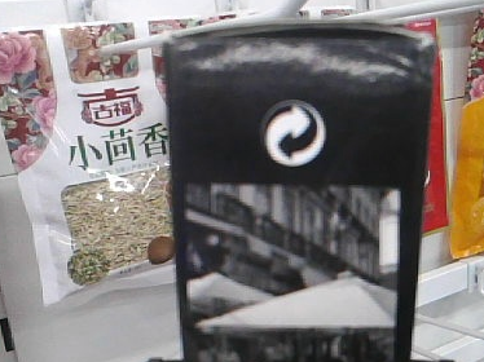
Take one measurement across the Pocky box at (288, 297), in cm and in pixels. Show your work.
Actual span ≈ 3.0 cm
Endpoints: (179, 297), (413, 297)
Span in the image = 413 - 179 = 234 px
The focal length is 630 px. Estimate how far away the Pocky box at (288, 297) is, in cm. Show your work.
Depth = focal length · actual span / span in the image = 630 · 3.0 / 234 = 8.1 cm
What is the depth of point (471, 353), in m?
0.750
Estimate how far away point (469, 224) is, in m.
0.697
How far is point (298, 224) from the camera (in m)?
0.078
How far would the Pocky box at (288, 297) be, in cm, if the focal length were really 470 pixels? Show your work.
Depth = focal length · actual span / span in the image = 470 · 3.0 / 234 = 6.0 cm
